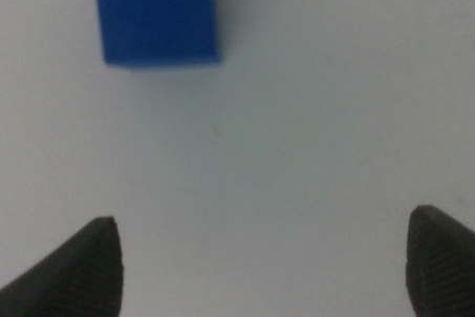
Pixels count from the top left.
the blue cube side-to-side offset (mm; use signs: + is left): 44
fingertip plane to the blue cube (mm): 110
